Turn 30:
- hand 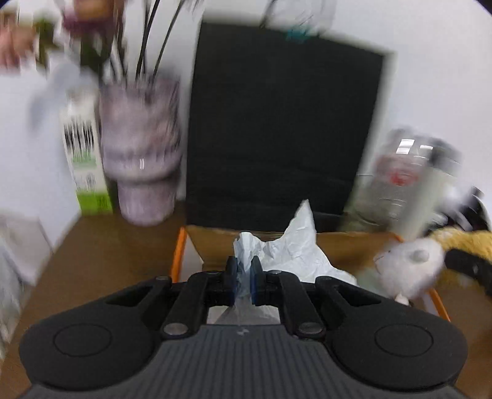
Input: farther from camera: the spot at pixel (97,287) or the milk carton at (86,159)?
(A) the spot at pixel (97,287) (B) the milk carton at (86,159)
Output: (B)
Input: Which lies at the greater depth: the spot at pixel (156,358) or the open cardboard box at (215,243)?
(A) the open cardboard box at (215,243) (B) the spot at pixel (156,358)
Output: (A)
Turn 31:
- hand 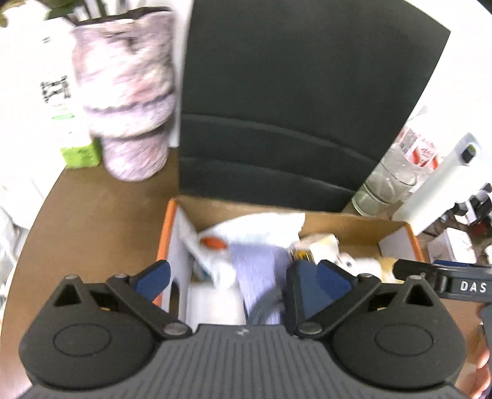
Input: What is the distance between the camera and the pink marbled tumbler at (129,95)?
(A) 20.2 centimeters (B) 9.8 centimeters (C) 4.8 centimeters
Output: (A)
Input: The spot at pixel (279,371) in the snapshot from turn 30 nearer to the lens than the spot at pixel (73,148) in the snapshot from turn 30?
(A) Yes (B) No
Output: (A)
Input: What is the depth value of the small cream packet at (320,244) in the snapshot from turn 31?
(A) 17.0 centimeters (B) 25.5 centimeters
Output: (B)
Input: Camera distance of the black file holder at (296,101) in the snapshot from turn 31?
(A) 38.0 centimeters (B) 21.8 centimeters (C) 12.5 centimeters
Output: (B)
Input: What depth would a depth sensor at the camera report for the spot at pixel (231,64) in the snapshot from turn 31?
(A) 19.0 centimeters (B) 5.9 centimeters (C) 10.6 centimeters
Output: (A)
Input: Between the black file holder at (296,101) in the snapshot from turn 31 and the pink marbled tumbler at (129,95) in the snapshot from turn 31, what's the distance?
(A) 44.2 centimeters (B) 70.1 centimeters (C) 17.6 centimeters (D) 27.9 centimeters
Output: (C)
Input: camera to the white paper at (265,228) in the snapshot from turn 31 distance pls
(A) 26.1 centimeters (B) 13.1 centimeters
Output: (A)
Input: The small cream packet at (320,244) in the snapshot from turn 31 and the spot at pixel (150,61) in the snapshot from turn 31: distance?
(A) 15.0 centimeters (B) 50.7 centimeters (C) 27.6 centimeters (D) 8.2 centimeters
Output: (C)
